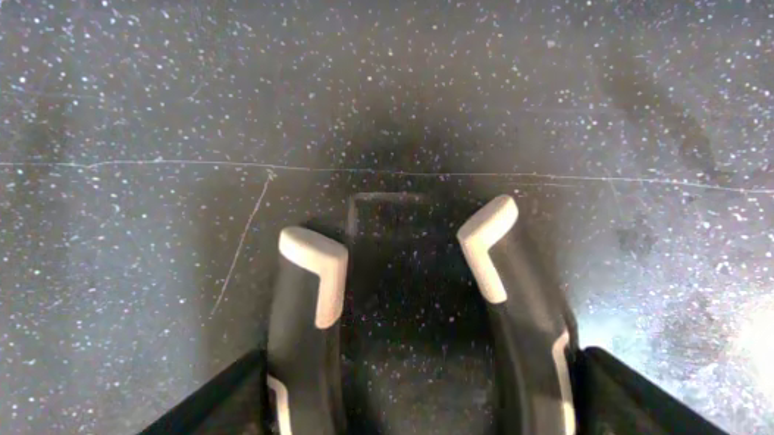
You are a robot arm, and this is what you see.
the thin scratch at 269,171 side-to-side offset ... left: 3 cm
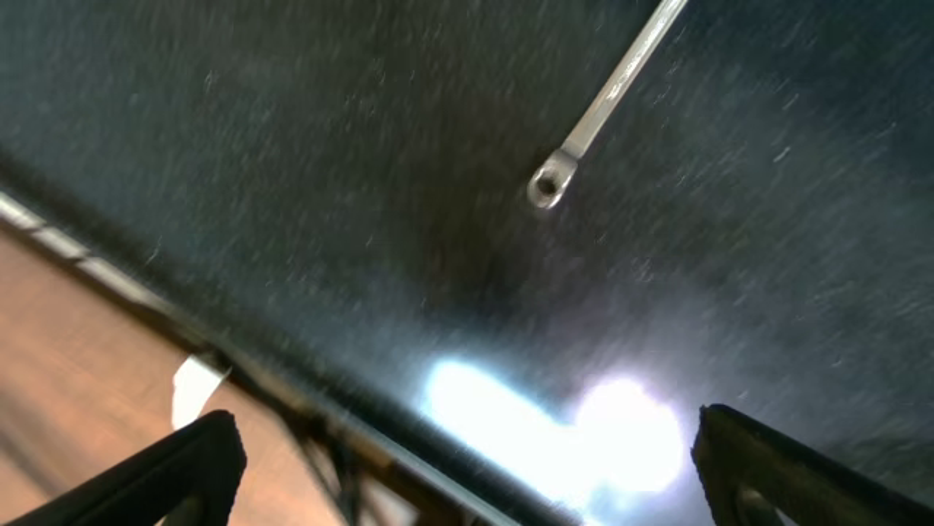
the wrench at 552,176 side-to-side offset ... right: 4 cm
